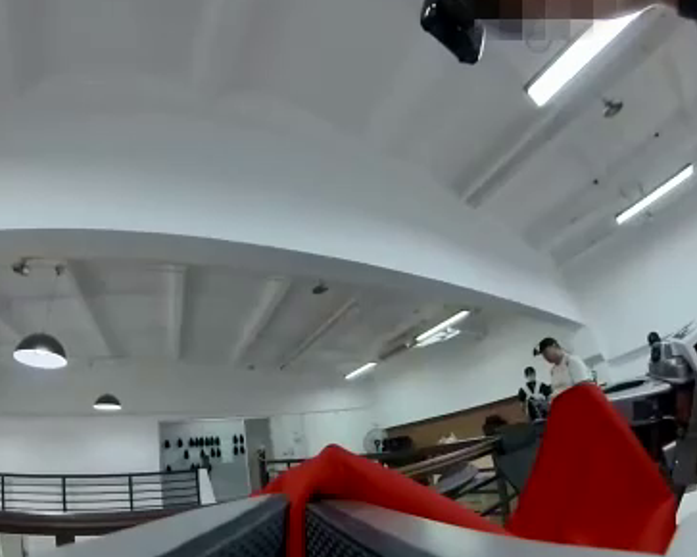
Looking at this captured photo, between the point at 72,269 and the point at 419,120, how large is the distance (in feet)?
15.13

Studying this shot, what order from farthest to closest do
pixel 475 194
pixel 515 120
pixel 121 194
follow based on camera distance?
pixel 475 194, pixel 515 120, pixel 121 194

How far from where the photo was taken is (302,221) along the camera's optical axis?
5.956 feet

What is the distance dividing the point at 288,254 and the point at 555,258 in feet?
17.49

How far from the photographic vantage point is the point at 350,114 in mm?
2768

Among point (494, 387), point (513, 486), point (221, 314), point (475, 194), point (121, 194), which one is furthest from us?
point (494, 387)

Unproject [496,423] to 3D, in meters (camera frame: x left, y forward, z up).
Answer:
(-3.498, 5.836, -3.080)

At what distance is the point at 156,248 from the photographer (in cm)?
129.2

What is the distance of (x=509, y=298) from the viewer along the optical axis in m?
2.92

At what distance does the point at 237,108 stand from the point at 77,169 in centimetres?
151.9

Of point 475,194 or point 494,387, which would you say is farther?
point 494,387

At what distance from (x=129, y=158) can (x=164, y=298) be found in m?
3.56

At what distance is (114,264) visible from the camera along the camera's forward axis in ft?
10.94

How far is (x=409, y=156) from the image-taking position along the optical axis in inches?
129.98

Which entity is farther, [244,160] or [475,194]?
[475,194]

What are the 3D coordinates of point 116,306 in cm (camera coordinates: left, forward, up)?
(391.2, 396.5, -28.2)

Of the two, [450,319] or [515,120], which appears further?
[450,319]

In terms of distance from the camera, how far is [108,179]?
4.185 ft

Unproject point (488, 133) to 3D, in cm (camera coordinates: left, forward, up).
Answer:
(-158.9, 319.6, 167.0)

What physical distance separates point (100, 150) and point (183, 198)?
2.271ft

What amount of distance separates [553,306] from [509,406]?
10.538 feet

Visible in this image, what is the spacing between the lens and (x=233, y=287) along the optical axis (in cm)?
461.5

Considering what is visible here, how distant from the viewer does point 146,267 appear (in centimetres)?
364.4
